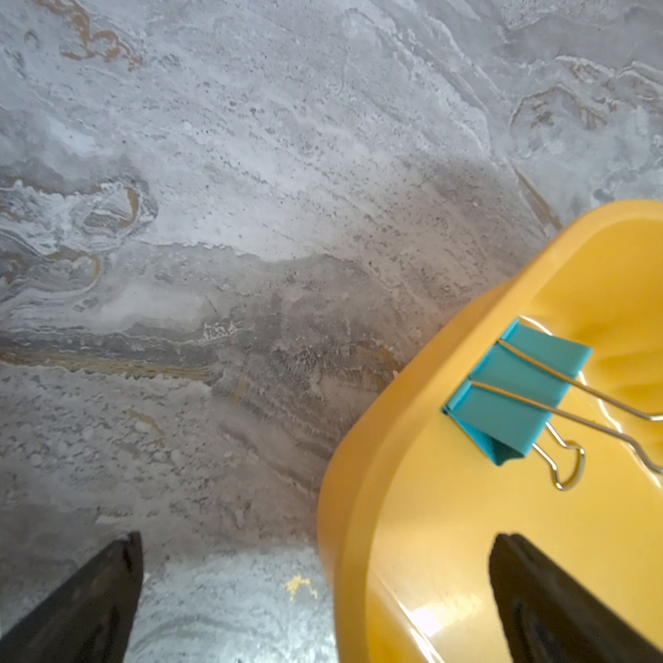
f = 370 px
The off-center distance of the blue binder clip at (504, 404) from the gripper centerline is 2.6 in to the right.
For the fingertips to be even with the blue binder clip at (504, 404), the arm must advance 1.8 in.
